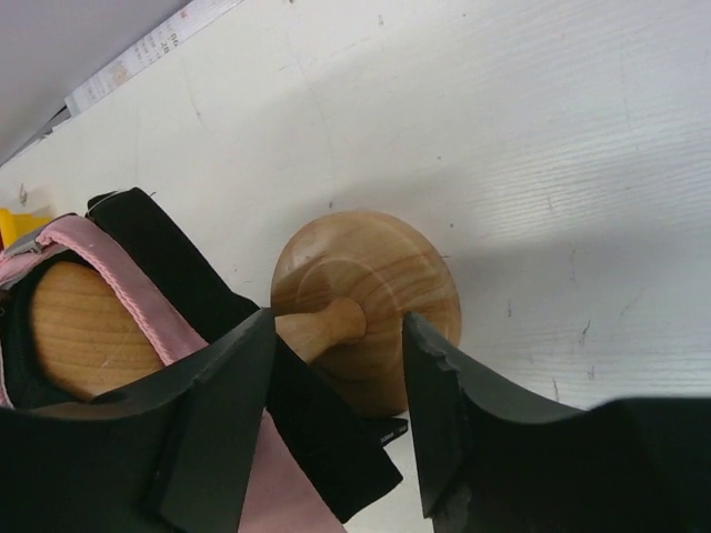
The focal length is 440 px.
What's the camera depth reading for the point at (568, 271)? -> Approx. 257 millimetres
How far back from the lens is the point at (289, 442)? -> Approx. 144 millimetres
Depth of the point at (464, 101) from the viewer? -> Approx. 272 millimetres
